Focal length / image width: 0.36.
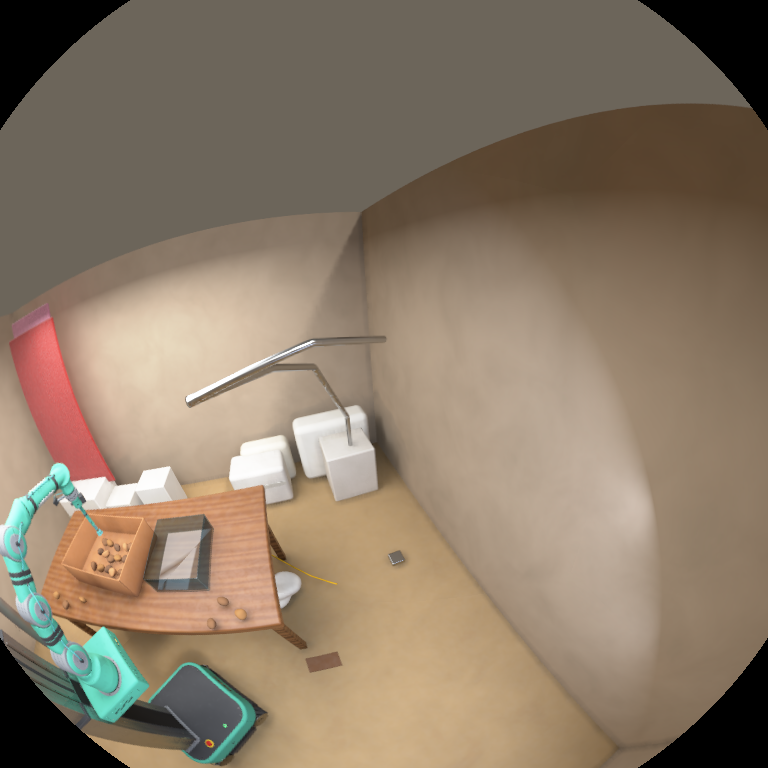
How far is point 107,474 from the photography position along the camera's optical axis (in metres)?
1.58

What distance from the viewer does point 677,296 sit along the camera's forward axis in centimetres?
36.0

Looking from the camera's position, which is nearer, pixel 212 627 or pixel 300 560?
pixel 212 627

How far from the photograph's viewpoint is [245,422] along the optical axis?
93.87 inches

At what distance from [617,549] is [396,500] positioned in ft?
6.10

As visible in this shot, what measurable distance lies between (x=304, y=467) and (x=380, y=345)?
1.31 m

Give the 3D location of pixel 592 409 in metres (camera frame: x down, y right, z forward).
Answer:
(0.077, 0.632, 0.674)

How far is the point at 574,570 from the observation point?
0.73 meters

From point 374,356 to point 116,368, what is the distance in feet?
8.16

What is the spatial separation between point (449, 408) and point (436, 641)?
1.42 metres

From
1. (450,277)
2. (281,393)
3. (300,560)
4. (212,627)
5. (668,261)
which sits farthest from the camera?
(281,393)

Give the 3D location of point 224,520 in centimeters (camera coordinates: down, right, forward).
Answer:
(74.6, -87.2, 121.6)

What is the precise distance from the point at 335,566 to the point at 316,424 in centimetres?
118.4

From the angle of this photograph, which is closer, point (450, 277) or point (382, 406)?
point (450, 277)

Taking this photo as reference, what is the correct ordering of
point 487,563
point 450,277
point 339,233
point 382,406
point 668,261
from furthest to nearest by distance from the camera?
point 382,406 > point 339,233 > point 487,563 > point 450,277 > point 668,261

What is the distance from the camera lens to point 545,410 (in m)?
0.86

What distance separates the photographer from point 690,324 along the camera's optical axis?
34.2 cm

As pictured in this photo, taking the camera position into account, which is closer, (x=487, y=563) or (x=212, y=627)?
(x=212, y=627)

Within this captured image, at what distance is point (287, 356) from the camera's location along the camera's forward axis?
2.585 ft

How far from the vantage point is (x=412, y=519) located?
2.04 m

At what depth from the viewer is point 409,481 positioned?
231.2cm

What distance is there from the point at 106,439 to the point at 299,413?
86.93 inches

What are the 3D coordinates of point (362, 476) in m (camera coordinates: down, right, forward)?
(0.776, -0.180, 2.236)
